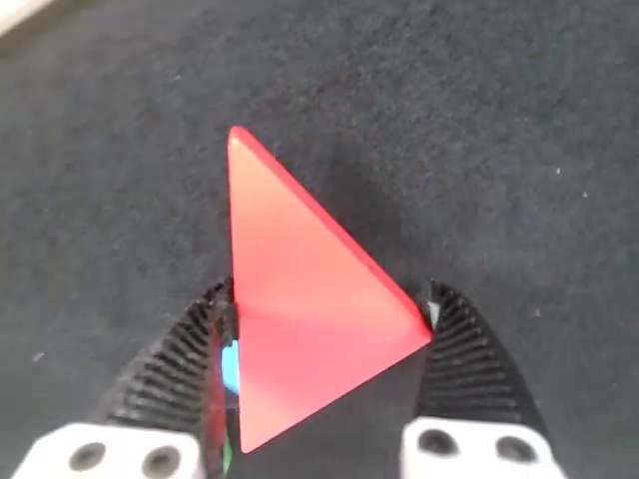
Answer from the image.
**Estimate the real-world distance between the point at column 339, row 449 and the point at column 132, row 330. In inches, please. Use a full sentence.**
The Euclidean distance from the point at column 339, row 449 to the point at column 132, row 330 measures 3.9 inches.

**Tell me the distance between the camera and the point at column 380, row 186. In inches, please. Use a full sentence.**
The camera sees the point at column 380, row 186 at a depth of 5.2 inches.

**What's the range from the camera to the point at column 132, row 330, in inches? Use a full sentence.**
From the lens, the point at column 132, row 330 is about 6.5 inches away.

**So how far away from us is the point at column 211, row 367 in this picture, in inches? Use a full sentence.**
The point at column 211, row 367 is at a depth of 3.8 inches.

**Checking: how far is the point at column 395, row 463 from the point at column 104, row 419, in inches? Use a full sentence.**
From the point at column 395, row 463 to the point at column 104, row 419 it is 5.9 inches.

